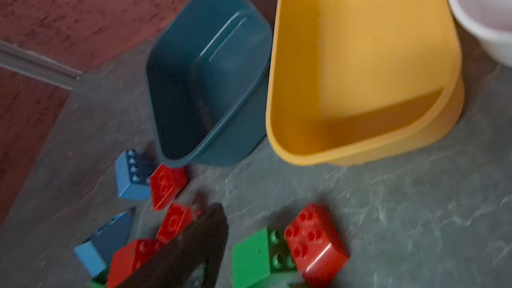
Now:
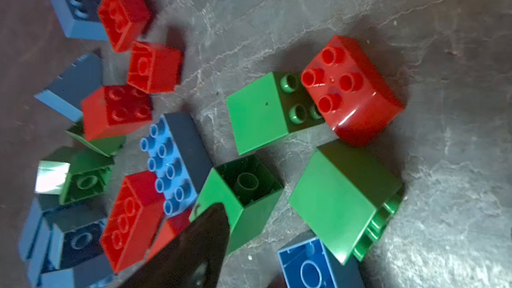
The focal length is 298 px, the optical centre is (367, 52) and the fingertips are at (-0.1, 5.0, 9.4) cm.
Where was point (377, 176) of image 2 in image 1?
out of view
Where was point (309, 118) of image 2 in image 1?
[286, 264]
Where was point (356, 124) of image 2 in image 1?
[316, 268]
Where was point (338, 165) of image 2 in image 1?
out of view
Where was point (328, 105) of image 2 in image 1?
[299, 253]
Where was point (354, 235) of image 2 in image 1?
out of view
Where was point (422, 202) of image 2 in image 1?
out of view
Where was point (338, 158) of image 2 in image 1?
out of view
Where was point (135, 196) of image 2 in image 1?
out of view
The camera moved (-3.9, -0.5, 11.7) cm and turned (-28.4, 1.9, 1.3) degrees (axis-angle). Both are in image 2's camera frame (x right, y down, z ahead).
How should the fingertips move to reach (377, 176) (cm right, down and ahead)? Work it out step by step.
Same point in image 1: out of view, so can't triangulate
Depth by eye ≈ 14.7 cm
Right of the camera ≈ 0.5 cm
Down from the camera ≈ 5.8 cm
From the fingertips = (right, down, depth) − fingertips = (0.5, 5.8, 14.7) − (-0.1, 5.0, 9.4) = (0.6, 0.8, 5.3) cm
Between the fingers? no
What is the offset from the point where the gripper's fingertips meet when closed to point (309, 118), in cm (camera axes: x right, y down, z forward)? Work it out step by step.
Same point in image 1: (286, 264)
Lens distortion: small, but non-square pixels can throw off triangulation
Depth by eye ≈ 16.8 cm
Right of the camera ≈ -3.3 cm
Down from the camera ≈ 3.5 cm
From the fingertips = (right, down, depth) − fingertips = (-3.3, 3.5, 16.8) − (-0.1, 5.0, 9.4) = (-3.2, -1.5, 7.4) cm
Between the fingers? no
